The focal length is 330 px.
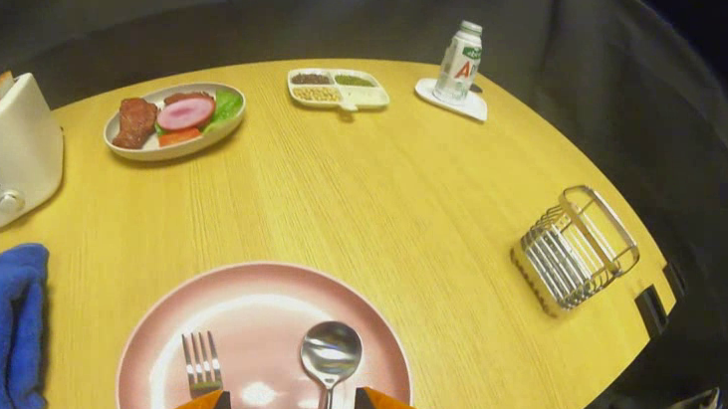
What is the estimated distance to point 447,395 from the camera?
20.3cm

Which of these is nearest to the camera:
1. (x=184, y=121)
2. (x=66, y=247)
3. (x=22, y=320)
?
(x=22, y=320)

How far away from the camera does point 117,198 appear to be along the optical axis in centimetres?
29.7

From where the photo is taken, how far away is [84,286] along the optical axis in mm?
207

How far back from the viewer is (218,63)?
2.019 ft

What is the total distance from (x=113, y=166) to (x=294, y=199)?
26.1cm

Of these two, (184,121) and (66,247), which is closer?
(66,247)

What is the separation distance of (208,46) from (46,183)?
479 millimetres

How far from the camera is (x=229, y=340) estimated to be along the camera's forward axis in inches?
7.86

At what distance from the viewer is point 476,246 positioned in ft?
1.08

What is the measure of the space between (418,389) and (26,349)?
12.53 inches

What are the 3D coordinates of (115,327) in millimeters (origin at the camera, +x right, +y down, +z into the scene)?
(-197, 106, 186)

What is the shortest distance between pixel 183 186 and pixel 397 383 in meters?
0.31

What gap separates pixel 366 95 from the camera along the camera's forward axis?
0.54 m

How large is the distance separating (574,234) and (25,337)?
58.0 centimetres

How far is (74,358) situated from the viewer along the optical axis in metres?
0.15

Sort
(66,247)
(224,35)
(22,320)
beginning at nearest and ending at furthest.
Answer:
1. (22,320)
2. (66,247)
3. (224,35)

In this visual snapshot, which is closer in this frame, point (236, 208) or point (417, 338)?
point (417, 338)

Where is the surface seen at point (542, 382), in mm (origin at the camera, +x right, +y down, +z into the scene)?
(175, 167, 222)

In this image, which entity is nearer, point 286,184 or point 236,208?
point 236,208

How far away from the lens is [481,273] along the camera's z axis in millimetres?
302

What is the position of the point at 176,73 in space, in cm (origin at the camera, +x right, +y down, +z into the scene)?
(-37.9, -36.0, 58.4)

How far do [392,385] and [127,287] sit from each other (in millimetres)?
237
